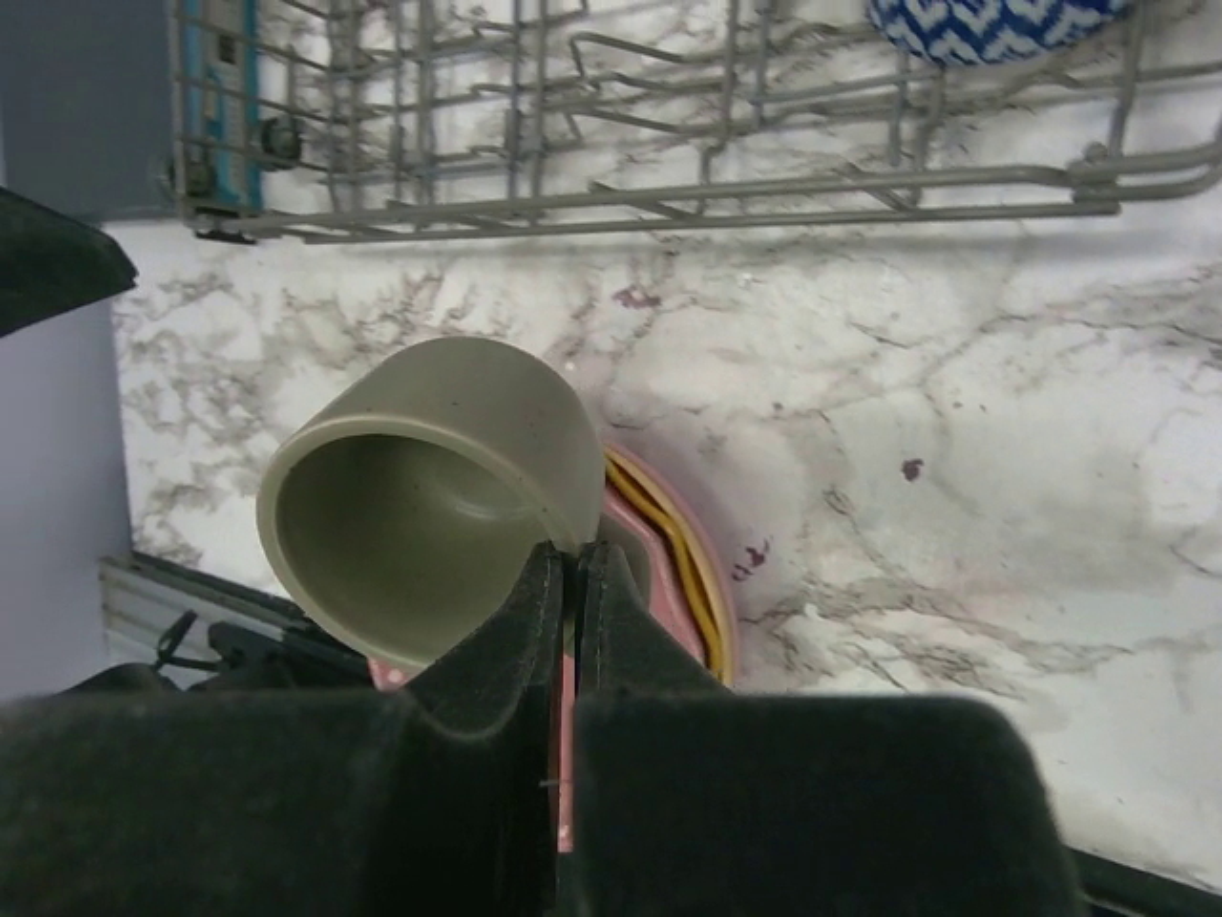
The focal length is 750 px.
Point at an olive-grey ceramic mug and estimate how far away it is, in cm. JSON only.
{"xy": [409, 501], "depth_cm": 18.0}
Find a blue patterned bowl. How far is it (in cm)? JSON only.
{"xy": [1003, 39], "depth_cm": 23.6}
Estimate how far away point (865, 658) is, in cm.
31.8
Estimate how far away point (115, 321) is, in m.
0.631
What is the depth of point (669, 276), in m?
0.344
